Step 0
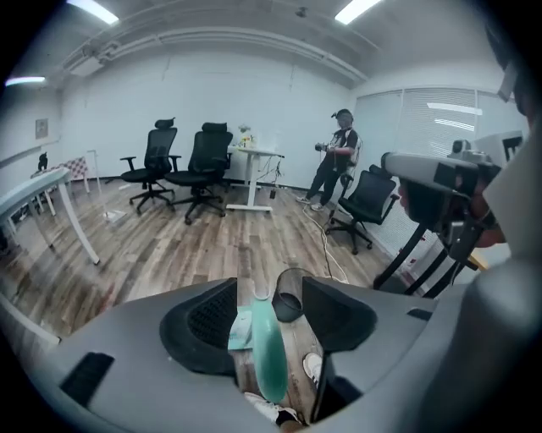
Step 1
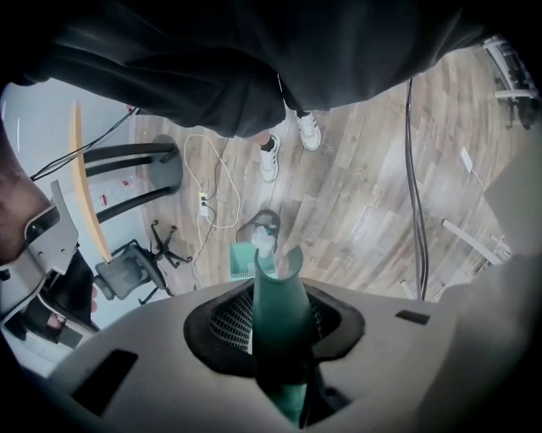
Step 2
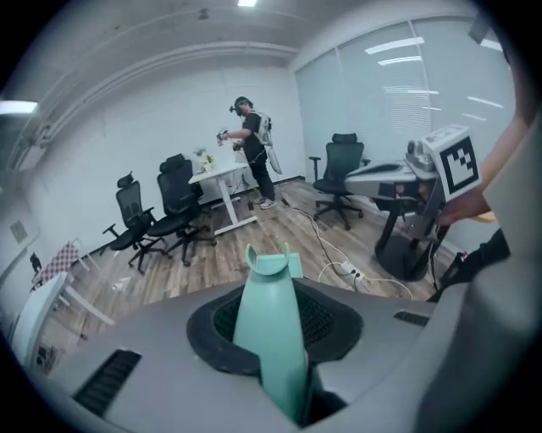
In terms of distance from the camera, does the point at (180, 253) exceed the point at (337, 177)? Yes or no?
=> No.
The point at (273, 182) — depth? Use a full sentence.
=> From the viewpoint of this photo, the point at (273, 182) is 2.88 m away.
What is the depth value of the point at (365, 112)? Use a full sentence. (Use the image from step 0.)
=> The photo places the point at (365, 112) at a depth of 1.73 m.
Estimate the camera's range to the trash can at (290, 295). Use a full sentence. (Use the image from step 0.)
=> The trash can at (290, 295) is at a depth of 0.76 m.
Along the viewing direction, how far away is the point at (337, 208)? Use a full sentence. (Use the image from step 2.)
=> The range from the camera to the point at (337, 208) is 1.50 m.
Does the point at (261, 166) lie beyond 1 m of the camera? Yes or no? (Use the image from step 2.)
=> Yes.
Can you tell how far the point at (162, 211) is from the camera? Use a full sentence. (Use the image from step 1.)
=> From the lens, the point at (162, 211) is about 1.16 m away.
